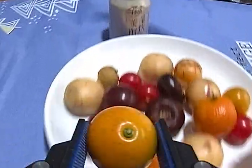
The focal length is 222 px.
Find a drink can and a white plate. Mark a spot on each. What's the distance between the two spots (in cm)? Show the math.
Drink can: pixel (128, 16), depth ≈ 31.8 cm
White plate: pixel (249, 82), depth ≈ 25.4 cm
Offset in the image plane ≈ 18.4 cm
Depth offset = 31.8 - 25.4 = 6.4 cm
Distance = √(offset in the image plane² + depth offset²) = √(18.4² + 6.4²) = 19.5 cm
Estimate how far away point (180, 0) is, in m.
0.511
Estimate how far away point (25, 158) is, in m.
0.202
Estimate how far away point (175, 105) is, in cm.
21.7
